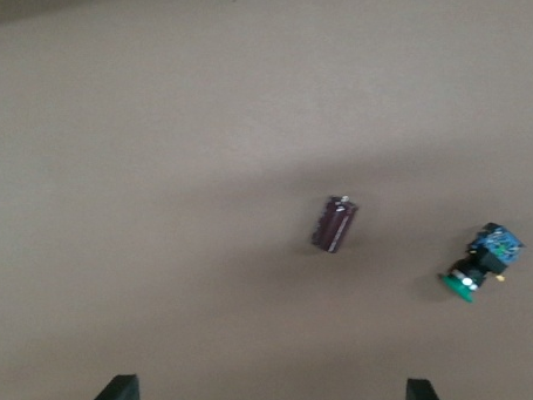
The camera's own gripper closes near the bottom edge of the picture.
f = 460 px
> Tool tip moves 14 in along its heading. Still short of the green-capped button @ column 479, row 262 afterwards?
no
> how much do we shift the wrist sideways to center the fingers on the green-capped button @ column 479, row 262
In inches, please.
right: 7.2 in
